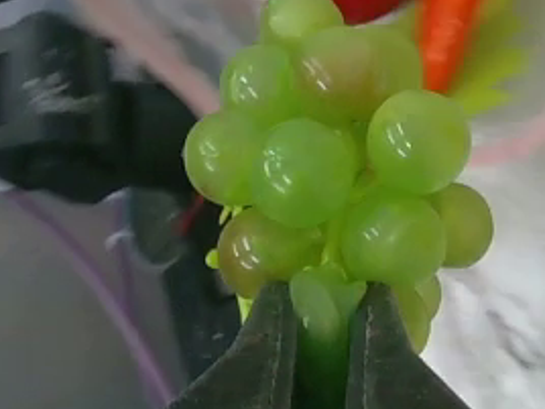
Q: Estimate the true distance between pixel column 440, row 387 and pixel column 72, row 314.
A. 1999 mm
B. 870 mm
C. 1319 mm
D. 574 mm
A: D
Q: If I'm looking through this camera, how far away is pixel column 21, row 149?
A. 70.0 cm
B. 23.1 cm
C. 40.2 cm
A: C
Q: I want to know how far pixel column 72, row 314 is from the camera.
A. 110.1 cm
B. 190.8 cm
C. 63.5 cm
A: C
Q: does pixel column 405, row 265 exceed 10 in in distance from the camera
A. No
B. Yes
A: A
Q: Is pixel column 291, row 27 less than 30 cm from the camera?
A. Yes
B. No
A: A
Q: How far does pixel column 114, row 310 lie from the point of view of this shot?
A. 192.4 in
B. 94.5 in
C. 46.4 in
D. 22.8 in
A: D
